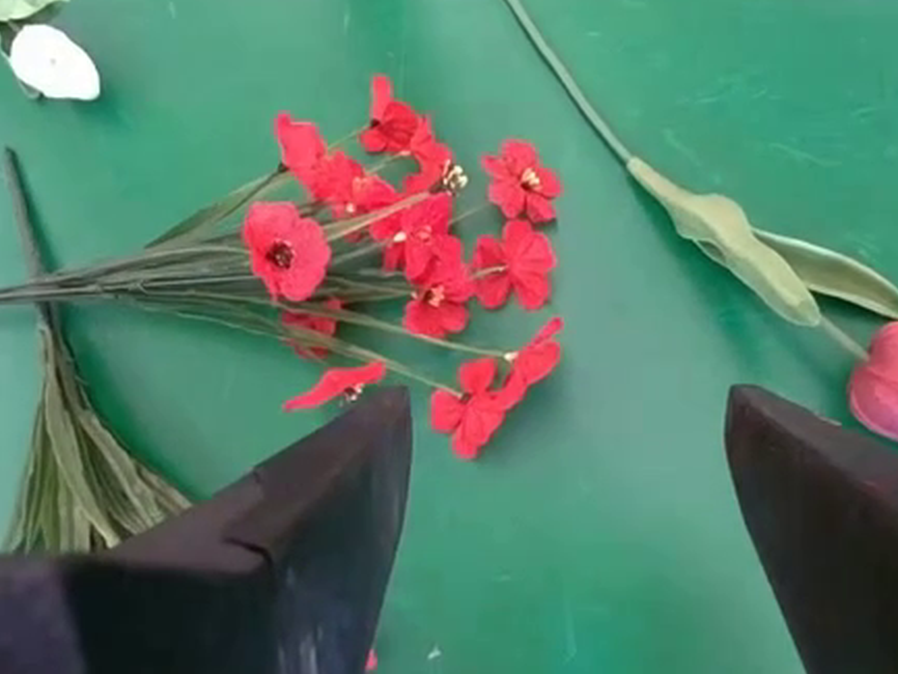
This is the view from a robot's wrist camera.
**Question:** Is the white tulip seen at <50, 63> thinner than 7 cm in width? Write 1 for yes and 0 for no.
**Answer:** 1

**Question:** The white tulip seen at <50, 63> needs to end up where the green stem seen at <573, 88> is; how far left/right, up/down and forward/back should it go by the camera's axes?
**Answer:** 24.9 cm right / 1.9 cm down / 2.0 cm back

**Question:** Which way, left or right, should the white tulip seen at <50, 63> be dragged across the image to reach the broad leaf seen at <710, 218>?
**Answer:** right

